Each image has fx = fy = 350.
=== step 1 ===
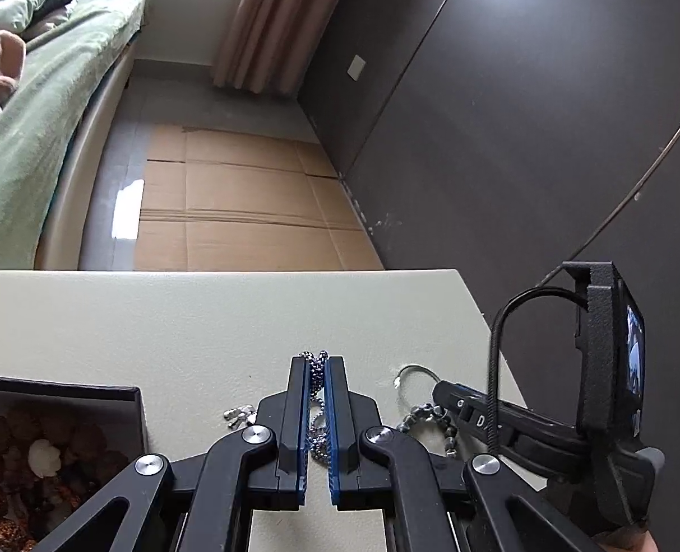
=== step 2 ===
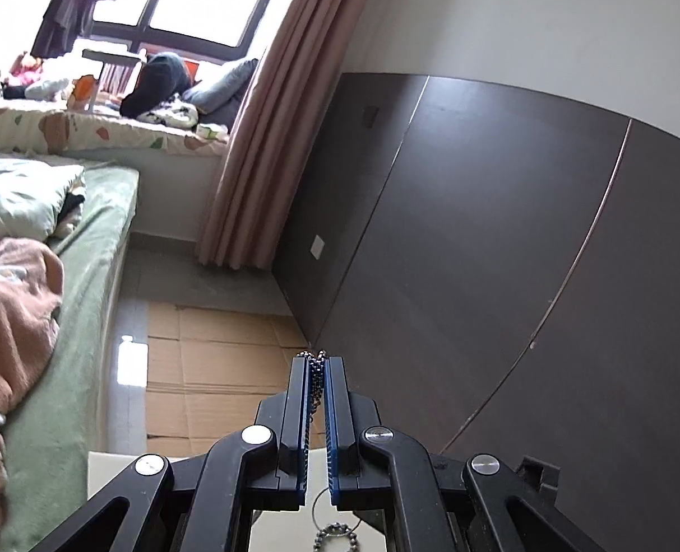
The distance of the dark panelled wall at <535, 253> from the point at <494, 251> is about 11.8 cm.
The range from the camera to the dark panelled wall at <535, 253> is 67.8 cm.
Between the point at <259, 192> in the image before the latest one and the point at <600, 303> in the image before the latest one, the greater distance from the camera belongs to the point at <259, 192> in the image before the latest one.
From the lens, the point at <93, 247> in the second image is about 69.9 cm away.
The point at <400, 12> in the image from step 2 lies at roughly 117.3 cm from the camera.
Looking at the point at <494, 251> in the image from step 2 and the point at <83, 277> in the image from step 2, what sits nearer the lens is the point at <83, 277> in the image from step 2.
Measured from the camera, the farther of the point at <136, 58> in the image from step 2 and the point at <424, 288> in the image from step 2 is the point at <136, 58> in the image from step 2.
